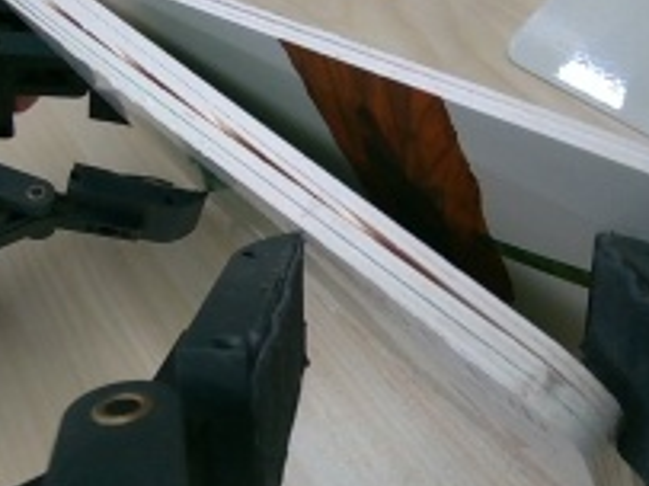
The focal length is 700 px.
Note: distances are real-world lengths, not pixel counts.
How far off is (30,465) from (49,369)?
3.7 centimetres

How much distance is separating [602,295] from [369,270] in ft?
0.107

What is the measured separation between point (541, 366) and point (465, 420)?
130 millimetres

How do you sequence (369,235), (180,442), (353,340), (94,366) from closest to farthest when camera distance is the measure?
(180,442) → (369,235) → (353,340) → (94,366)

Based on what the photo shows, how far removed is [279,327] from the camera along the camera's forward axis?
0.082 meters

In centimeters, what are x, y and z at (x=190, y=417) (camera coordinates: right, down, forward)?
(-1.4, 1.8, 7.3)

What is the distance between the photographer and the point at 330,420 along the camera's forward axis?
22.8 cm

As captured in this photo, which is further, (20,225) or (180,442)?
(20,225)

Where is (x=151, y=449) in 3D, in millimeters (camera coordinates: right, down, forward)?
(-15, 18, 63)

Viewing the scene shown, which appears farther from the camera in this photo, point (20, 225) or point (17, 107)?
point (17, 107)

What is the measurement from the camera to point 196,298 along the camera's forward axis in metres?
0.273

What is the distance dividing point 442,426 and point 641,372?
13.6 centimetres

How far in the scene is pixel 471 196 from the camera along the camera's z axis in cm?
13.3

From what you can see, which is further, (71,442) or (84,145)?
(84,145)

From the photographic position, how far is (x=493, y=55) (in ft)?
0.847

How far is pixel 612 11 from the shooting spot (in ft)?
0.792

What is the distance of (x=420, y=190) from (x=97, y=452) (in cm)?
10.2

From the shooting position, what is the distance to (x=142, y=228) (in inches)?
8.63

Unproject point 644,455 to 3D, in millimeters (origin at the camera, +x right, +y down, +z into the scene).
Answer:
(39, 26, 80)

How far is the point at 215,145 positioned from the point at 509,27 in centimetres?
16.3

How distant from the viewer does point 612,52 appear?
0.235 m

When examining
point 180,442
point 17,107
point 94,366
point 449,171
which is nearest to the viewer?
point 180,442

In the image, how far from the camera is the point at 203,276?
0.276m
